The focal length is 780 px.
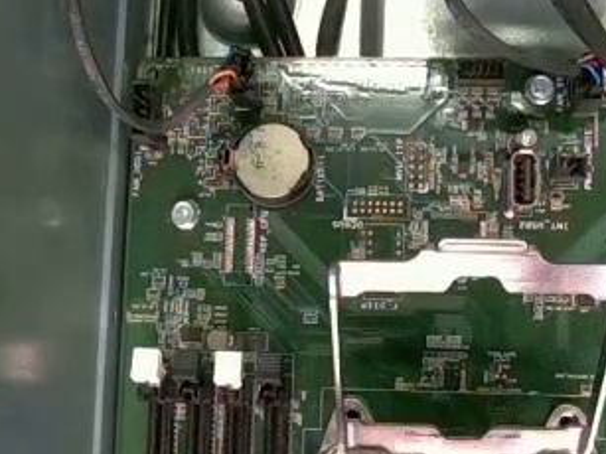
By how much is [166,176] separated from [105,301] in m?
0.037

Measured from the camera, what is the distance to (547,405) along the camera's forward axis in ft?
0.641

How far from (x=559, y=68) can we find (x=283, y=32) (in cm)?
8.4

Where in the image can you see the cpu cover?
[478,275]

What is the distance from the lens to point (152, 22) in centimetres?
23.5

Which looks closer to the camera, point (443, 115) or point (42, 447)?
point (42, 447)

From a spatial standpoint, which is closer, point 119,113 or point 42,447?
point 42,447

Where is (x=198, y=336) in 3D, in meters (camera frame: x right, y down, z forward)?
(-0.028, 0.029, 0.210)

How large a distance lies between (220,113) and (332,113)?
31 mm

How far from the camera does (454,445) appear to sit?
0.187 m

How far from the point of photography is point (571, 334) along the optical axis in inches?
7.76

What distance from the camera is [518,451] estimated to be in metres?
0.185

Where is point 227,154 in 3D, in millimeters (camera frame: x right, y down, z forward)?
(-19, -19, 209)

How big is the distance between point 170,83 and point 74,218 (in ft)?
0.169

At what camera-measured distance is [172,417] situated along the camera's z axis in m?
0.204

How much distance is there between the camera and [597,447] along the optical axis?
7.53 inches

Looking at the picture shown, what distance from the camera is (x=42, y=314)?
17.4 cm

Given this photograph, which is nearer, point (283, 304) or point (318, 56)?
point (283, 304)
